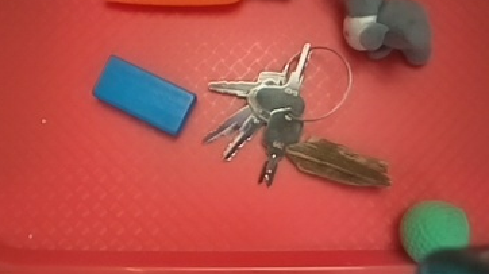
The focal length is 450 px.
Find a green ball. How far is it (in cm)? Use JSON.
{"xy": [435, 230], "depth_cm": 26.2}
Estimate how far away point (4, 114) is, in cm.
29.9
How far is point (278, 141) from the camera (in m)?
0.294
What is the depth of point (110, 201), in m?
0.298
